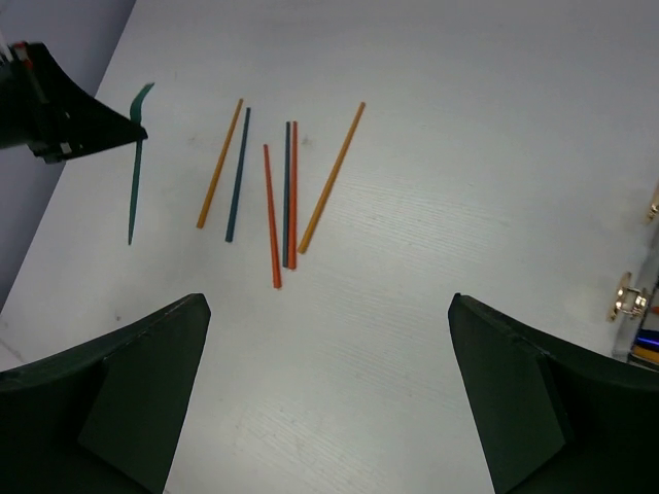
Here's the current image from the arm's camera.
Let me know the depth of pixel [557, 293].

33.8 centimetres

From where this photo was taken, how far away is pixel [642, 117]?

34.2 centimetres

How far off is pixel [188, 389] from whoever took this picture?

13.1 centimetres

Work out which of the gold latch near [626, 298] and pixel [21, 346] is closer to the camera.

The gold latch near [626, 298]

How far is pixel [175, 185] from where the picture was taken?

57.2 centimetres

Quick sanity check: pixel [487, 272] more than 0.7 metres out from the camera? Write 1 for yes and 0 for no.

0

